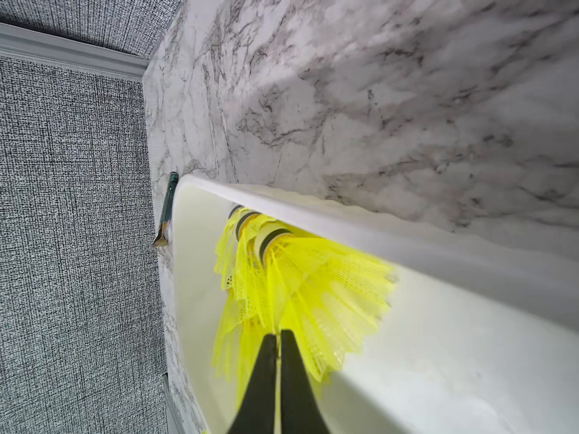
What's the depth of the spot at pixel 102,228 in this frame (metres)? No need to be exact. 0.53
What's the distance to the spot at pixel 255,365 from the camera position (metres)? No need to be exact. 0.08
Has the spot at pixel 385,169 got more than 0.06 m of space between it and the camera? Yes
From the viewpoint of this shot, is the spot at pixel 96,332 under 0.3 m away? No
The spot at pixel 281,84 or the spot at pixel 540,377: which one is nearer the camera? spot at pixel 540,377
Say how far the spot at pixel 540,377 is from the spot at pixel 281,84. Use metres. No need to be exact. 0.18
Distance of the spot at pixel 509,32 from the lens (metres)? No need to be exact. 0.08
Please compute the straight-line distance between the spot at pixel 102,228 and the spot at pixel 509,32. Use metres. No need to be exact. 0.68
